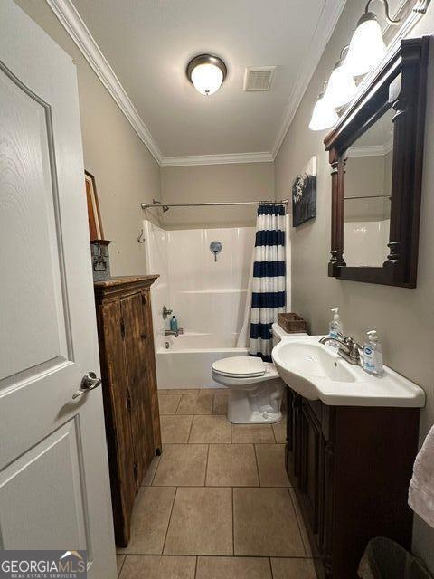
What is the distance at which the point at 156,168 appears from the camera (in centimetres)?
277

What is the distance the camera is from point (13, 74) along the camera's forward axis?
2.03 ft

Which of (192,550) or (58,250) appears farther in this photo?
(192,550)

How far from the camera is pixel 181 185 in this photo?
9.65ft

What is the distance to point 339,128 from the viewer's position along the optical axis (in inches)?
44.9

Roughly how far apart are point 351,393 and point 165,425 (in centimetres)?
172

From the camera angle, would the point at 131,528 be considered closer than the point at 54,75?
No

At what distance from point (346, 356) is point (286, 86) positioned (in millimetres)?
1949

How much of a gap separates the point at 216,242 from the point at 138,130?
143 centimetres

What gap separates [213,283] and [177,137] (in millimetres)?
1695

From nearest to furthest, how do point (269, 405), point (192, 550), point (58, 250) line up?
point (58, 250), point (192, 550), point (269, 405)

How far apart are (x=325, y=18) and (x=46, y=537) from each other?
2.48 metres

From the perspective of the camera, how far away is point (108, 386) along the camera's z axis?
3.37 ft

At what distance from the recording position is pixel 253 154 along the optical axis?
2.80 metres

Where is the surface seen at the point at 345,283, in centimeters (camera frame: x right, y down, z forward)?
(67, -3, 122)

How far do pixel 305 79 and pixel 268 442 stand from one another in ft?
8.58

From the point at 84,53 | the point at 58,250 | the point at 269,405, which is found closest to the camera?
the point at 58,250

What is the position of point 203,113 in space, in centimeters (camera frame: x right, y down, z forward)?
(-11, -152, 203)

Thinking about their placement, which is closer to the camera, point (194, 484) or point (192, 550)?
point (192, 550)

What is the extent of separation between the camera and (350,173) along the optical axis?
1151 millimetres

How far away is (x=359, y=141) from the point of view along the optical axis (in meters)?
1.06

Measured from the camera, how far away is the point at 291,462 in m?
1.39

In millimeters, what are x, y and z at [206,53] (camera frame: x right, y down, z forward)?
(-65, -1475, 1468)
